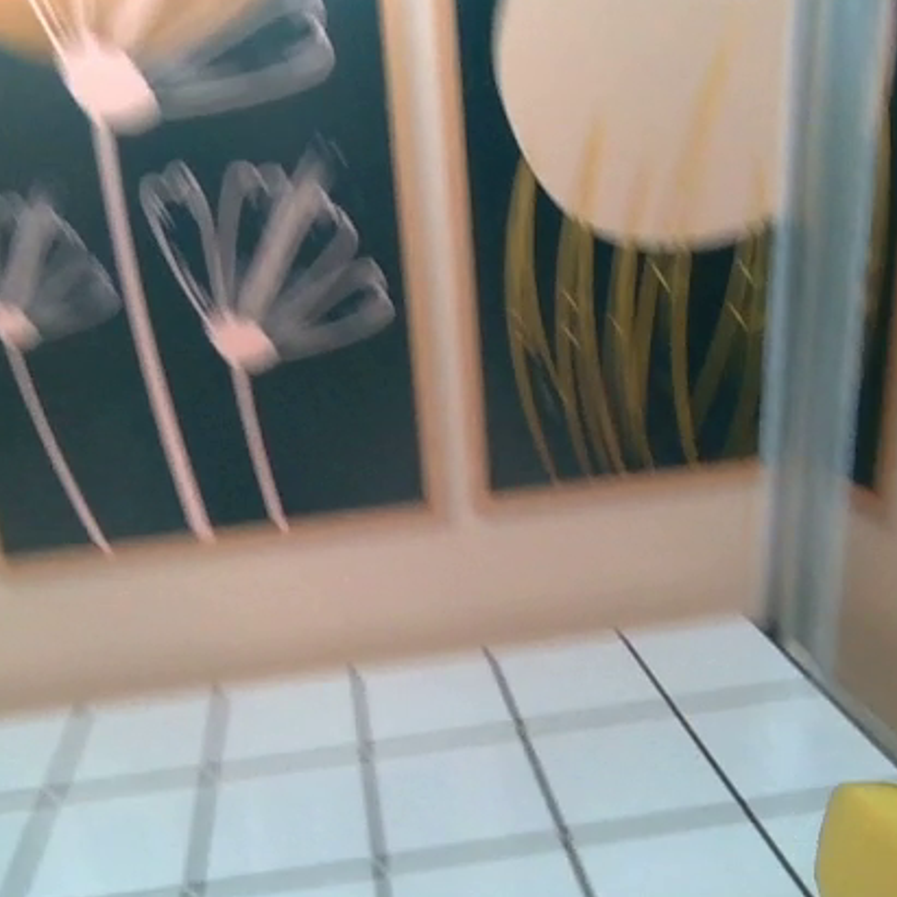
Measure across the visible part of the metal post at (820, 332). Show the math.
Actual size ≈ 6.0 cm
Edges: (769, 329), (862, 336)
Size in pixels = √((862 - 769)² + (336 - 329)²) = 93 px
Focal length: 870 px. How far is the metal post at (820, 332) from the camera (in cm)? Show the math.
Distance = focal length · actual size / size in pixels = 870 · 6.0 / 93 = 56.1 cm
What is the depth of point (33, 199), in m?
0.535
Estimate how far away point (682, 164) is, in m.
0.566
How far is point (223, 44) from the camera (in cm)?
51.5
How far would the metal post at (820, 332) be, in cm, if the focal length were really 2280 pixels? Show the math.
Distance = focal length · actual size / size in pixels = 2280 · 6.0 / 93 = 147.1 cm
